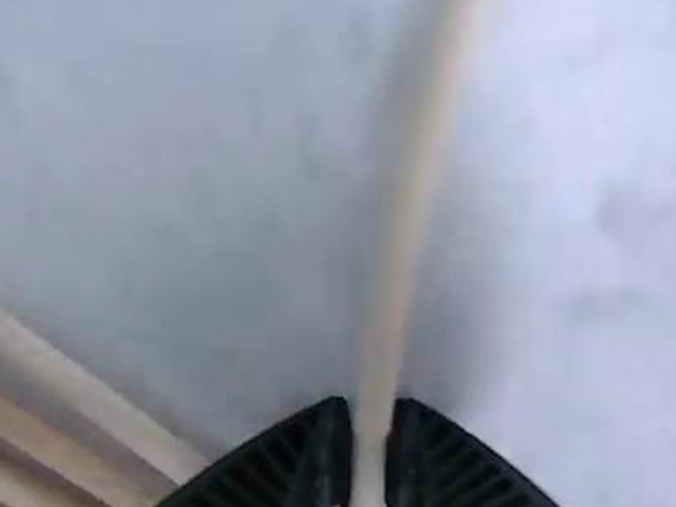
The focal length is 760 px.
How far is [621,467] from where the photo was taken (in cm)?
12.5

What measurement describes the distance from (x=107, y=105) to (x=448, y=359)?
0.215 feet

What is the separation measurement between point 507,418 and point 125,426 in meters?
0.06

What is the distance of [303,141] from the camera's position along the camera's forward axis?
0.12 meters

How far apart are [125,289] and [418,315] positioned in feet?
0.15

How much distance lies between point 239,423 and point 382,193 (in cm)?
4.5

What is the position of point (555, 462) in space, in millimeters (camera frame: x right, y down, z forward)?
(37, 35, 126)

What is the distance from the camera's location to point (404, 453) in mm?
114

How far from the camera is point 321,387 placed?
0.12 metres

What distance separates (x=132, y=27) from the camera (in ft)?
0.38

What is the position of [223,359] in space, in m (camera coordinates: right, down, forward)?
(-0.019, 0.017, 0.125)

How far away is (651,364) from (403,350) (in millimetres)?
41

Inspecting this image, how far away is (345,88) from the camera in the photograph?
11.6 centimetres

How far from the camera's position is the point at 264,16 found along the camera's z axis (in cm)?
11.4

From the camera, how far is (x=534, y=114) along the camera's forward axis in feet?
0.38

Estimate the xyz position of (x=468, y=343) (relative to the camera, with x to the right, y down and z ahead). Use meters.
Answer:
(0.021, 0.015, 0.123)

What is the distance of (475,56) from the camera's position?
0.373ft
